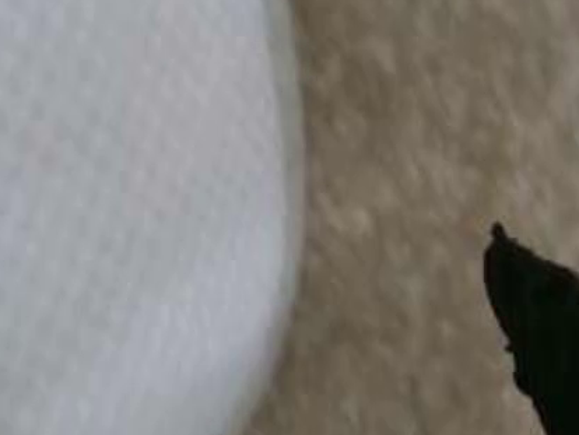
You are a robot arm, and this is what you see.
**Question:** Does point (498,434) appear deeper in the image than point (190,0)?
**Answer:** Yes.

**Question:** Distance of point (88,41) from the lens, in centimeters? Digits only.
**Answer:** 10.3

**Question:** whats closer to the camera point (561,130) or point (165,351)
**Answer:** point (165,351)

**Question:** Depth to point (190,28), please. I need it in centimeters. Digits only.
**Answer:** 11.7

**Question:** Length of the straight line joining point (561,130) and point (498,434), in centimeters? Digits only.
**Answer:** 5.6

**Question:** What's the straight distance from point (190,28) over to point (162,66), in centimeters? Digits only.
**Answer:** 0.8

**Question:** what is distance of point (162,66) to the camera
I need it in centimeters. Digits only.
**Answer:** 11.3

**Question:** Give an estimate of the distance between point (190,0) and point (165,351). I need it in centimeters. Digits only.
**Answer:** 4.5

